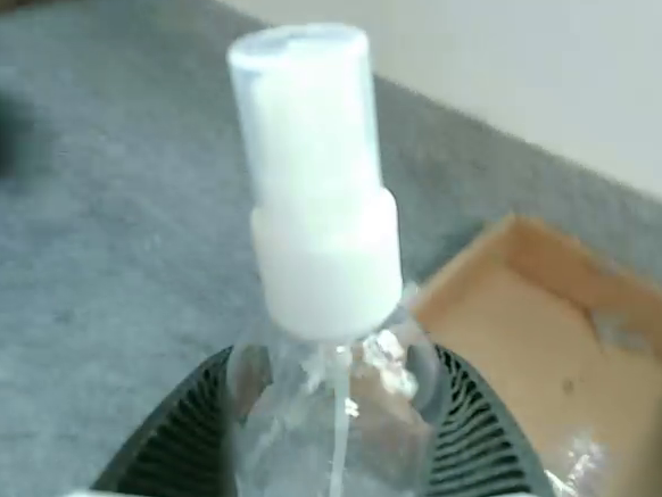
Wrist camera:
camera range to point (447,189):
377mm
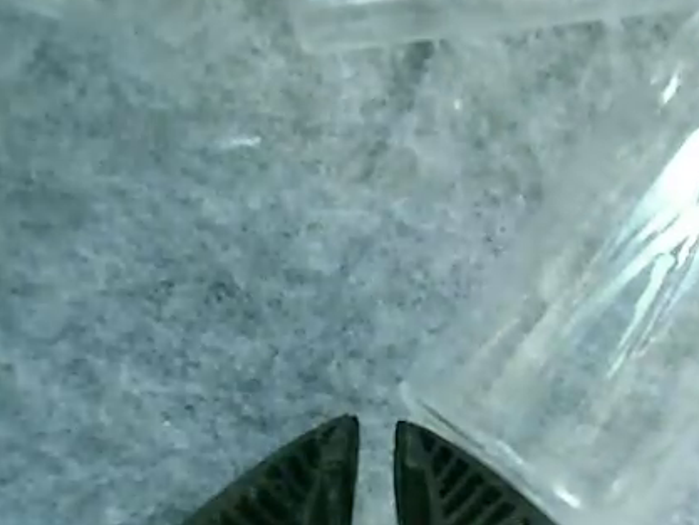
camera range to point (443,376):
131mm
